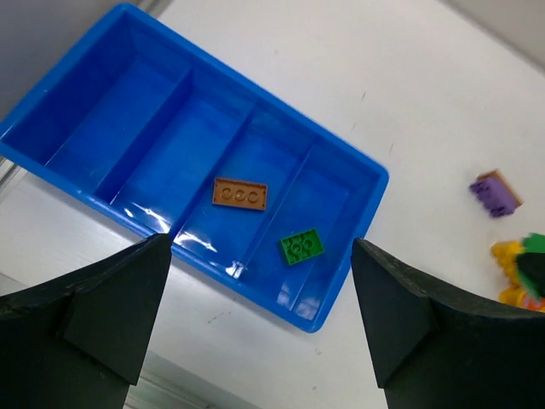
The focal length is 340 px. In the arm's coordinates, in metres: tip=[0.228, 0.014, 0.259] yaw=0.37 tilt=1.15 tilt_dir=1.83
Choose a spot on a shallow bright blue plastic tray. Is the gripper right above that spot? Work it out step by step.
Shallow bright blue plastic tray: at (133, 123)
Going straight down, the gripper lands at: (219, 269)
Offset right in the image ~ -0.104 m
Offset up in the image ~ 0.172 m
Image right, in the arm's axes = (cos(yaw), sin(yaw)) = (cos(0.37), sin(0.37)) = (0.932, 0.362)
Image up, in the arm's axes = (-sin(yaw), cos(yaw)) = (-0.362, 0.932)
Move = offset right * image right + offset up * image up = -0.104 * (0.932, 0.362) + 0.172 * (-0.362, 0.932) = (-0.159, 0.123) m
Target = tip + move = (0.228, 0.014) + (-0.159, 0.123) = (0.069, 0.137) m
Length of the move = sqrt((-0.159)**2 + 0.123**2) = 0.201 m
Lined up (within 0.02 m)? 0.201 >= 0.02, so no
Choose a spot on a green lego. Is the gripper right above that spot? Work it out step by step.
Green lego: at (303, 246)
Going straight down, the gripper lands at: (219, 269)
Offset right in the image ~ 0.102 m
Offset up in the image ~ 0.033 m
Image right, in the arm's axes = (cos(yaw), sin(yaw)) = (cos(0.37), sin(0.37)) = (0.932, 0.362)
Image up, in the arm's axes = (-sin(yaw), cos(yaw)) = (-0.362, 0.932)
Move = offset right * image right + offset up * image up = 0.102 * (0.932, 0.362) + 0.033 * (-0.362, 0.932) = (0.083, 0.068) m
Target = tip + move = (0.228, 0.014) + (0.083, 0.068) = (0.311, 0.082) m
Length of the move = sqrt(0.083**2 + 0.068**2) = 0.107 m
Lined up (within 0.02 m)? 0.107 >= 0.02, so no
